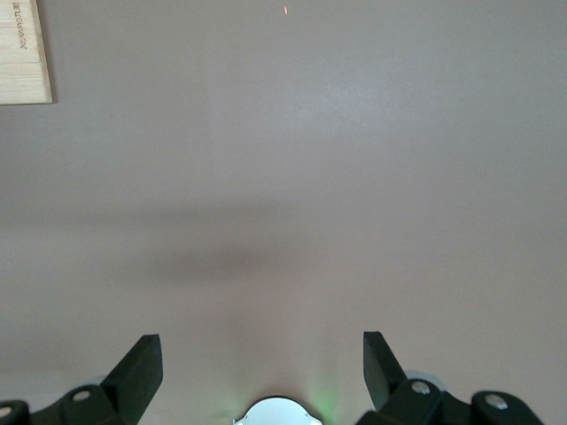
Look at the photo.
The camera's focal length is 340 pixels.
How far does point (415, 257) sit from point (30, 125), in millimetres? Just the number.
746
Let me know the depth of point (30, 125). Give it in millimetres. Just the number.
609
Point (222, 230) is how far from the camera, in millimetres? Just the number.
643
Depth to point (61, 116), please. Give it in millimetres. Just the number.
606
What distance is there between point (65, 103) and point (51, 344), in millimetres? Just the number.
480
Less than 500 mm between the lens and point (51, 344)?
No
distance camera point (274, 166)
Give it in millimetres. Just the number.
619
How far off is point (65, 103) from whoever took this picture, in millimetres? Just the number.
602
